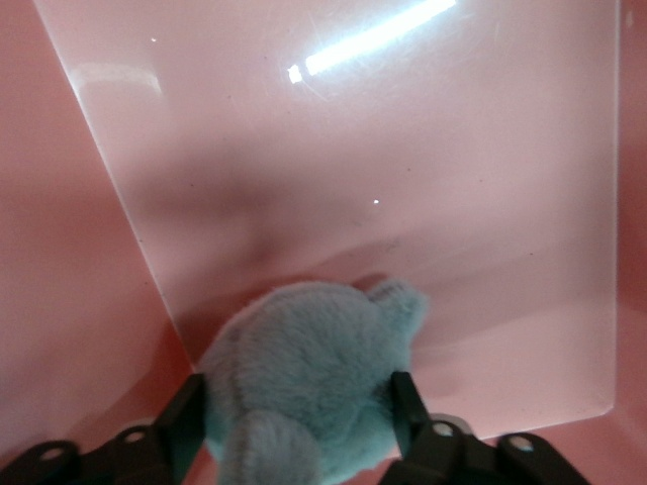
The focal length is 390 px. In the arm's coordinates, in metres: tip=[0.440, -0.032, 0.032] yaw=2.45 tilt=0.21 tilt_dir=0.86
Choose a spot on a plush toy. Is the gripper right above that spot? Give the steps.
Plush toy: at (297, 369)
Spot straight below the gripper: (304, 337)
Offset right in the image ≈ 0.002 m
Offset up in the image ≈ 0.026 m, after correcting for the viewing angle (in raw pixels, the point is below the landing spot)
Image right, in the arm's axes = (cos(yaw), sin(yaw)) = (cos(2.45), sin(2.45)) = (-0.770, 0.638)
Image up, in the arm's axes = (-sin(yaw), cos(yaw)) = (-0.638, -0.770)
Move = offset right × image right + offset up × image up = 0.002 × (-0.770, 0.638) + 0.026 × (-0.638, -0.770) = (-0.018, -0.019) m
Target = tip + move = (0.440, -0.032) + (-0.018, -0.019) = (0.422, -0.051) m
Distance to move = √((-0.018)² + (-0.019)²) = 0.026 m
Lined up (within 0.02 m)? 0.026 ≥ 0.02, so no
